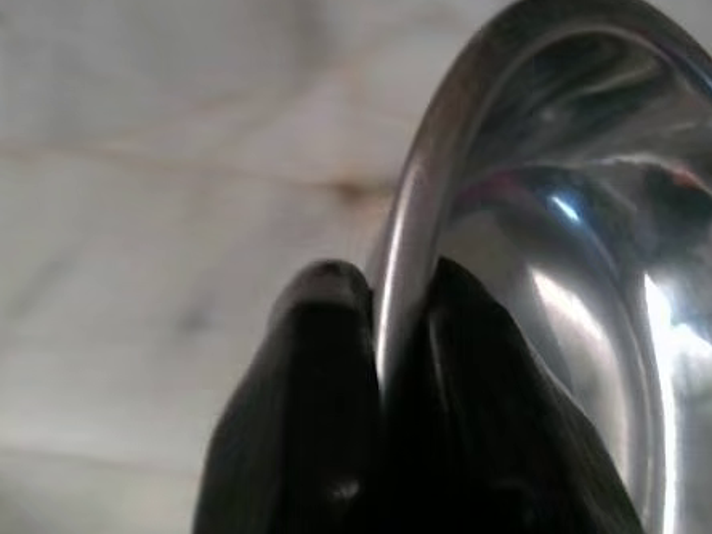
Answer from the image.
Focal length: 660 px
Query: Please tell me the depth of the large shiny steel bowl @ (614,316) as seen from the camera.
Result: Roughly 7.4 inches
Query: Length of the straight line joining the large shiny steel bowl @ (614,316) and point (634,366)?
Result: Roughly 0.6 inches
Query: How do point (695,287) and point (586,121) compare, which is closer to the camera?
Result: Point (586,121)
